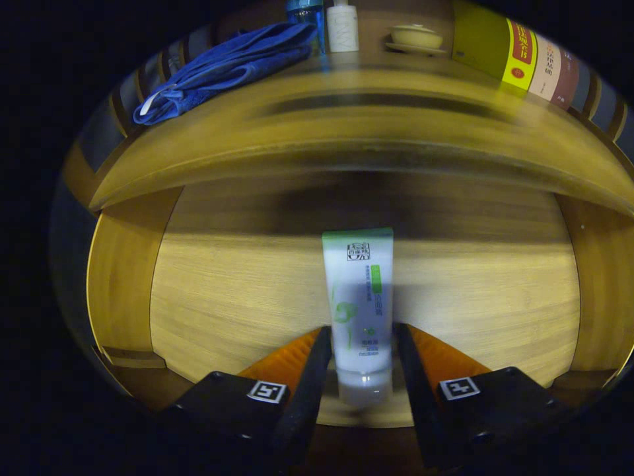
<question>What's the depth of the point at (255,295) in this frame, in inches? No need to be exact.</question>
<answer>7</answer>
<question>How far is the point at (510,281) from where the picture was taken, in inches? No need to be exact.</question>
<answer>5</answer>
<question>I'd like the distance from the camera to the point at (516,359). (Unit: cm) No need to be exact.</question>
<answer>9</answer>
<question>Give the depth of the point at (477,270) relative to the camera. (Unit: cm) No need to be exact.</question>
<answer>14</answer>
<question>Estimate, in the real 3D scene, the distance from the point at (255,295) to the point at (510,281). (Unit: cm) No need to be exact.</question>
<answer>22</answer>
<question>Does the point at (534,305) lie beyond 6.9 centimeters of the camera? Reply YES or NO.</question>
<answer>YES</answer>
